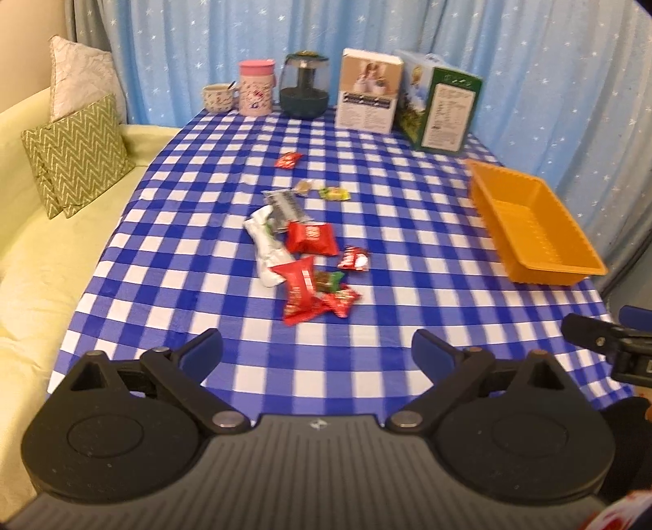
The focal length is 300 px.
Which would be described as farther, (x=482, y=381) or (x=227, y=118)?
(x=227, y=118)

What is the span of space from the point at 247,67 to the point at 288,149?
0.266 m

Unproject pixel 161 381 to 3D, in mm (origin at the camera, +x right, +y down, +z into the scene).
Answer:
(-43, 34, 71)

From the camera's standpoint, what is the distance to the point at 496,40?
2.041ft

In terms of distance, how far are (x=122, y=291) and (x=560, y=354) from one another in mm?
563

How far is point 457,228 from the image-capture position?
1.473ft

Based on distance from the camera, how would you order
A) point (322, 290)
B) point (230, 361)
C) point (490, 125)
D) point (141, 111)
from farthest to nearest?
point (141, 111), point (490, 125), point (322, 290), point (230, 361)

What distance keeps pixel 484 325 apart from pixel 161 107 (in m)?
1.359

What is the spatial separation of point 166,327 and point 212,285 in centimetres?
7.2

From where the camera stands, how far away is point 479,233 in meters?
0.446

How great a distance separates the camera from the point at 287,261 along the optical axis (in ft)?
1.074

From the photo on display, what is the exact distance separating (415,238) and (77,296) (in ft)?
2.821

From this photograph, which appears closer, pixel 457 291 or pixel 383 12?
pixel 457 291

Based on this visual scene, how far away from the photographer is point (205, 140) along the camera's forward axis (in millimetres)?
571

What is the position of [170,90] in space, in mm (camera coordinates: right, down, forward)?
(-611, -694, 1015)

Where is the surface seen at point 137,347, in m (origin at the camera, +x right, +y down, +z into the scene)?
(-0.187, 0.093, 0.267)

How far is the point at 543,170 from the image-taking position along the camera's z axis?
86.6cm

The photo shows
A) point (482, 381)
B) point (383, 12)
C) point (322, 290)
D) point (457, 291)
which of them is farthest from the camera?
point (383, 12)

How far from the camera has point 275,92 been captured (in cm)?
72.1

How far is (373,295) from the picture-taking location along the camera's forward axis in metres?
0.345

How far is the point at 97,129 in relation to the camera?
2.796 ft

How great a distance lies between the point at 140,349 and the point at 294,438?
0.929 ft

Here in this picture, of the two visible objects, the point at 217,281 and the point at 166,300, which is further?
the point at 217,281
